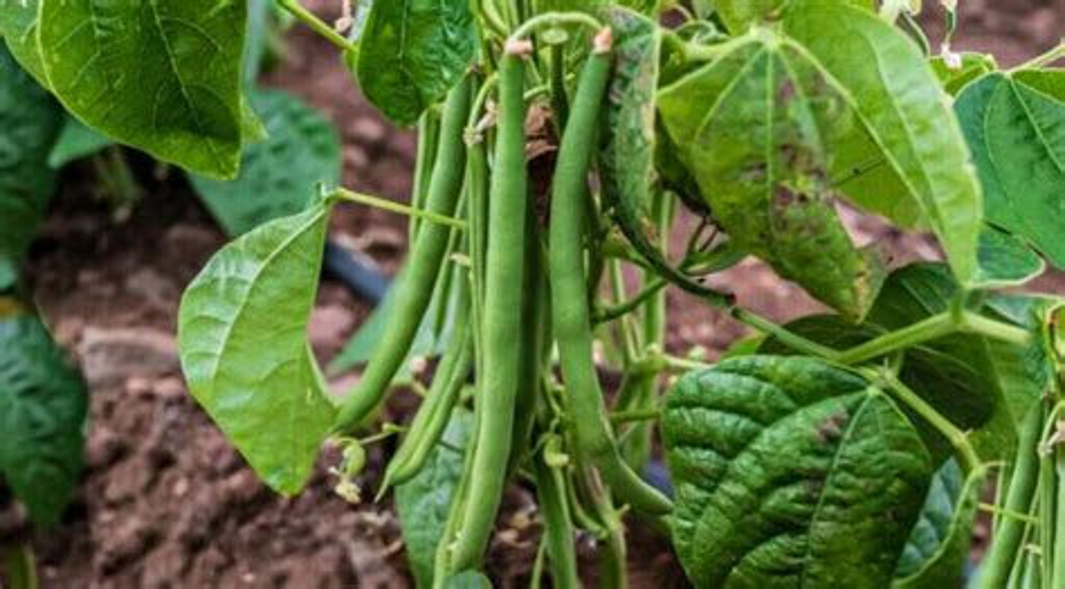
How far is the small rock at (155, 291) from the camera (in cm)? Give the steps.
Opposite edges: (126, 276), (177, 303)
Physical size ≈ 2.6 cm
Size in the image = √((177 − 126)² + (303 − 276)²) = 58 px
Focal length ≈ 3020 px
Distance = focal length × physical size / size in the image = 3020 × 2.6 / 58 = 135.4 cm
